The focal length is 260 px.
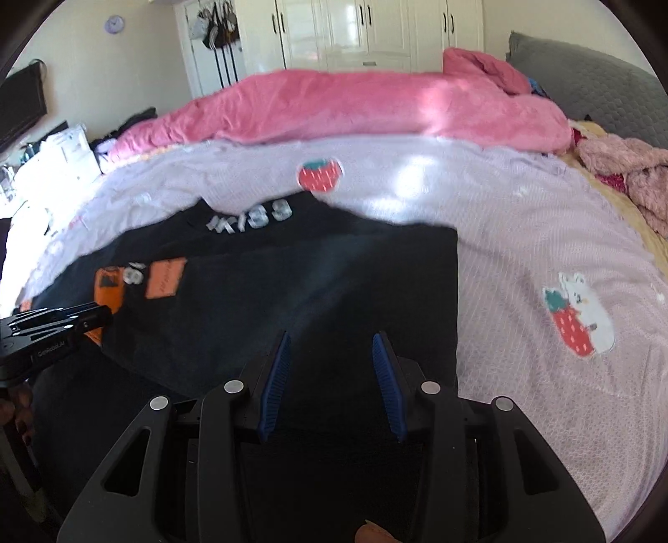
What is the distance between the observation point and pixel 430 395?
0.071 m

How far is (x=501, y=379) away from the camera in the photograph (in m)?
0.127

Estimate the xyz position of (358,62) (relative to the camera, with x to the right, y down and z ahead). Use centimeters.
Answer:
(25.1, -199.6, 178.8)

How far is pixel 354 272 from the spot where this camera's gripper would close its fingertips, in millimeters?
64

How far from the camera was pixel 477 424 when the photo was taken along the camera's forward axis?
62 mm

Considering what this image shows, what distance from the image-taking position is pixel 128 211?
0.323 metres

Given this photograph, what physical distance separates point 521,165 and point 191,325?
50.7 centimetres

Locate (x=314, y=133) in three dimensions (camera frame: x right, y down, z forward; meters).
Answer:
(-0.028, -0.234, 0.377)

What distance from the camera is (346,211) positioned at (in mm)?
243

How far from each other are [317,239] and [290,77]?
16.25 inches

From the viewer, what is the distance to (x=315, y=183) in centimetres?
29.7

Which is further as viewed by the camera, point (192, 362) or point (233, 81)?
point (233, 81)

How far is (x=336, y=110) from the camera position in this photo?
0.347 m

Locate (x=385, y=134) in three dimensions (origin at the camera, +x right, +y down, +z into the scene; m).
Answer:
(0.088, -0.227, 0.366)

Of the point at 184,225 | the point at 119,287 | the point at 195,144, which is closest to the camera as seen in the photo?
the point at 119,287

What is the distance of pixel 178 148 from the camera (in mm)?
483

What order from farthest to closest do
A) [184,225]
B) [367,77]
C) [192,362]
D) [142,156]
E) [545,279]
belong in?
[142,156], [367,77], [184,225], [545,279], [192,362]

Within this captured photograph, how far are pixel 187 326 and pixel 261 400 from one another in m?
0.127

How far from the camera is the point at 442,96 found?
1.036 ft

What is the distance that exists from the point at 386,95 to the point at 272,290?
35.1cm

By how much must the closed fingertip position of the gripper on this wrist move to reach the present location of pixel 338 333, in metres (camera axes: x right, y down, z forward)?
(0.003, -0.001, 0.022)

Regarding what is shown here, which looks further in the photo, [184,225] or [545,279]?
[184,225]

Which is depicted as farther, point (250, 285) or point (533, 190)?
point (533, 190)

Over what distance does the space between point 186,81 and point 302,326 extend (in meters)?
3.694

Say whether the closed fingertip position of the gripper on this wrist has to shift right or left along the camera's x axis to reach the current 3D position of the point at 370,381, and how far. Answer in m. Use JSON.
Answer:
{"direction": "right", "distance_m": 0.019}

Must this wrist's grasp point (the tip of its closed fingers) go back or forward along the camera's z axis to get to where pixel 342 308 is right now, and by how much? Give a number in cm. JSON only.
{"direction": "forward", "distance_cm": 3.3}

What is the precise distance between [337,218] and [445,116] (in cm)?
28.9
